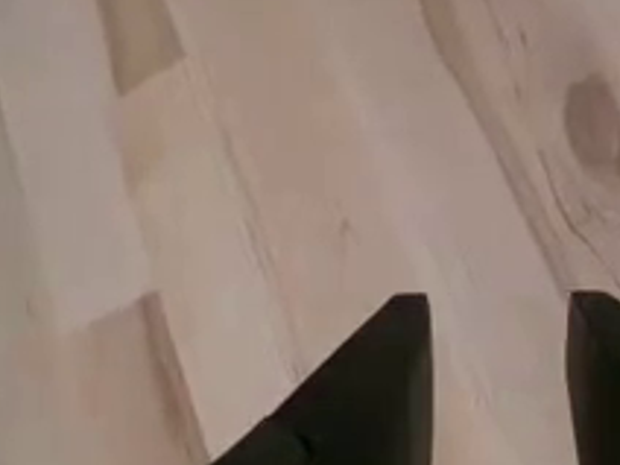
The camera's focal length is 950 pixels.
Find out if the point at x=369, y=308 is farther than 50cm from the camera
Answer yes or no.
No.
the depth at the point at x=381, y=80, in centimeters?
The depth is 29.6cm.
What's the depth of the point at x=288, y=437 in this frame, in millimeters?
Maybe 73mm.
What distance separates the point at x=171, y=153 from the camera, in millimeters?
Its depth is about 335mm.
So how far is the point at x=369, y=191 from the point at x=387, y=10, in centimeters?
Close to 5.8cm.
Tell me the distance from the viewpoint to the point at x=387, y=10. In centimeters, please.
Around 29.7cm.
